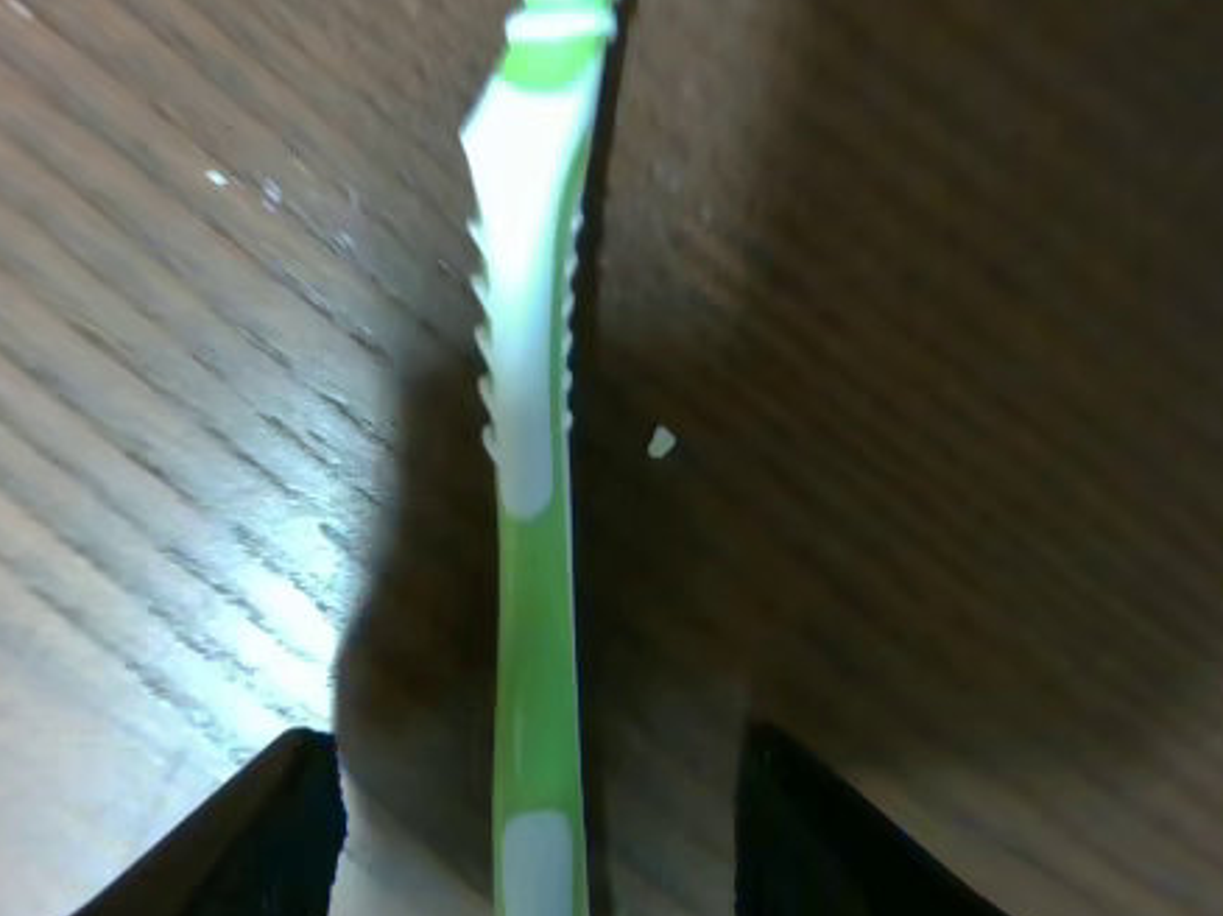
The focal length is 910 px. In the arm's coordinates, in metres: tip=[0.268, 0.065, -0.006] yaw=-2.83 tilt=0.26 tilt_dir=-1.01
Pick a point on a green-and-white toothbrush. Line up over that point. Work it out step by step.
Green-and-white toothbrush: at (526, 132)
Where the gripper would land: (503, 763)
Error right in the image ≈ 0.002 m
Error up in the image ≈ 0.064 m
Image right, in the arm's axes = (cos(yaw), sin(yaw)) = (cos(-2.83), sin(-2.83)) = (-0.952, -0.307)
Image up, in the arm's axes = (-sin(yaw), cos(yaw)) = (0.307, -0.952)
Move = error right × image right + error up × image up = 0.002 × (-0.952, -0.307) + 0.064 × (0.307, -0.952) = (0.018, -0.062) m
Target = tip + move = (0.268, 0.065) + (0.018, -0.062) = (0.286, 0.003) m
Distance to move = √(0.018² + (-0.062)²) = 0.065 m
Lined up to begin with (within 0.02 m)? 0.065 ≥ 0.02, so no
